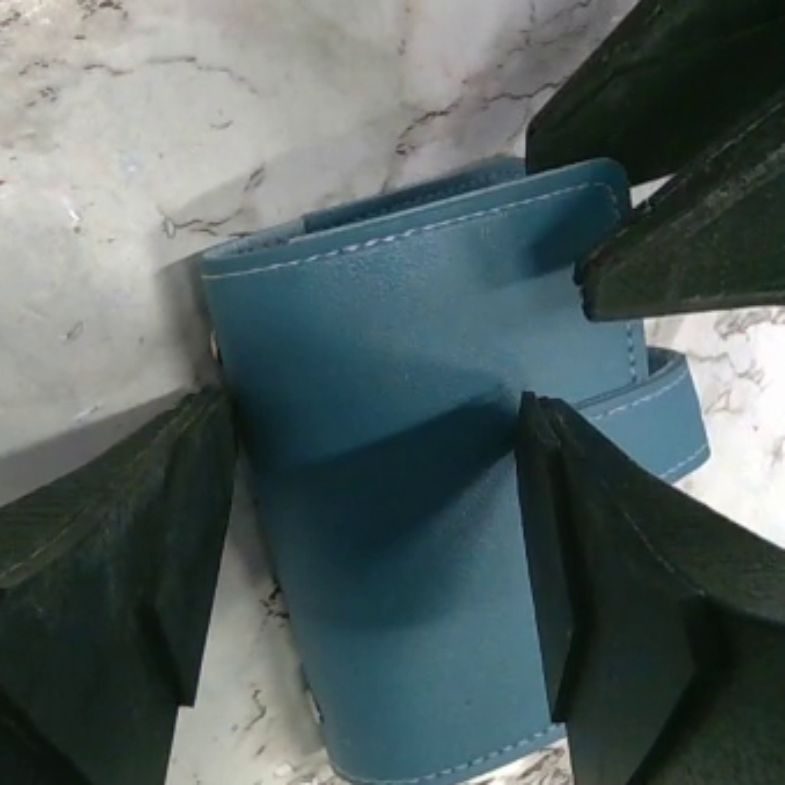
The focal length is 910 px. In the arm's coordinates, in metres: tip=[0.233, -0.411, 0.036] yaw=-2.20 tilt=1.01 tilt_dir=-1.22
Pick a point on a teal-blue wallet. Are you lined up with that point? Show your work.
Teal-blue wallet: at (387, 325)
Spot straight below the gripper: (371, 418)
Gap right in the picture ≈ 0.000 m
Gap up in the picture ≈ 0.016 m
Picture right, in the arm's axes = (cos(yaw), sin(yaw)) = (cos(-2.20), sin(-2.20)) = (-0.589, -0.808)
Picture up, in the arm's axes = (-sin(yaw), cos(yaw)) = (0.808, -0.589)
Move = gap right * picture right + gap up * picture up = 0.000 * (-0.589, -0.808) + 0.016 * (0.808, -0.589) = (0.013, -0.009) m
New position = tip + move = (0.233, -0.411) + (0.013, -0.009) = (0.246, -0.420) m
Length of the move = sqrt(0.013^2 + (-0.009)^2) = 0.016 m
Lined up (within 0.02 m)? 0.016 < 0.02, so yes
